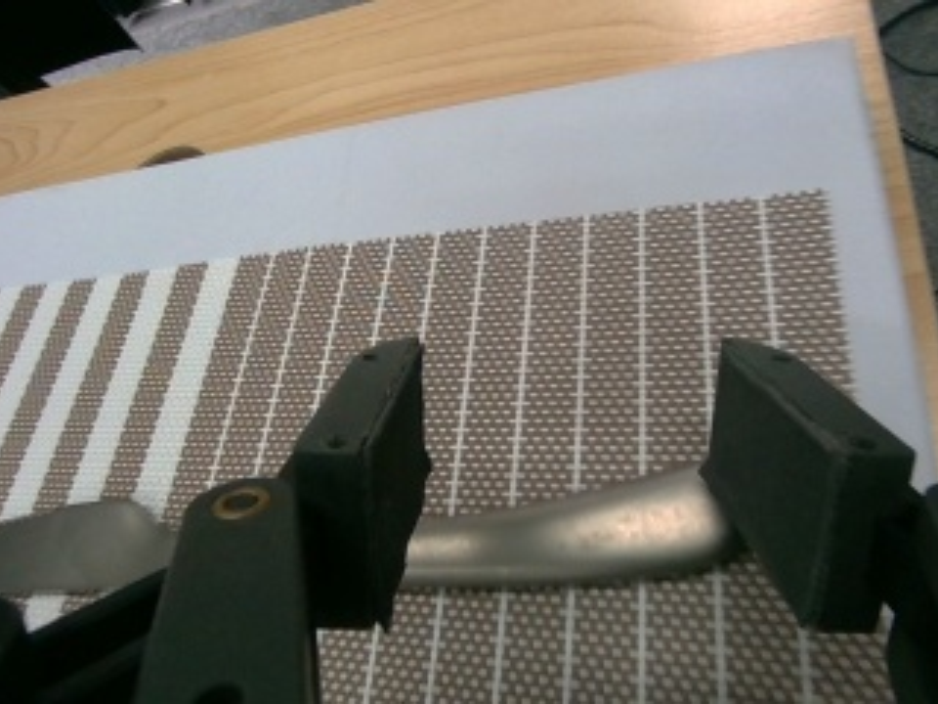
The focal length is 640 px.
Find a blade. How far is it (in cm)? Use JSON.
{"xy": [89, 547], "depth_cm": 14.7}
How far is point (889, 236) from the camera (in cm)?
12.9
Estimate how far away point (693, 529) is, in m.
0.11
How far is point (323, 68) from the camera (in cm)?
24.7
